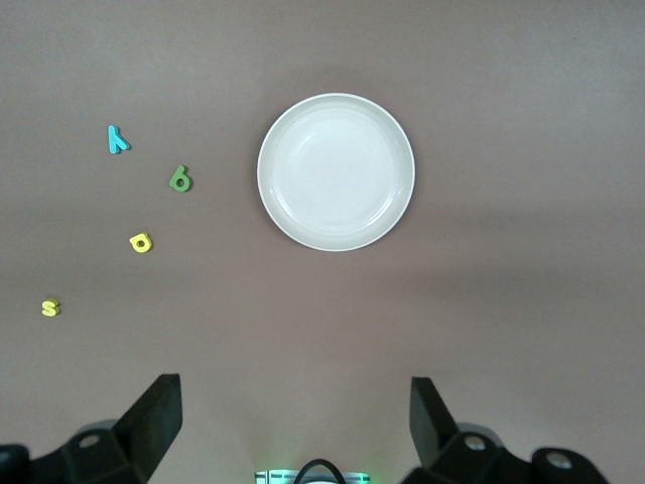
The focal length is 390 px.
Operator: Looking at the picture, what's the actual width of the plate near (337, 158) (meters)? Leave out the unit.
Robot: 0.198
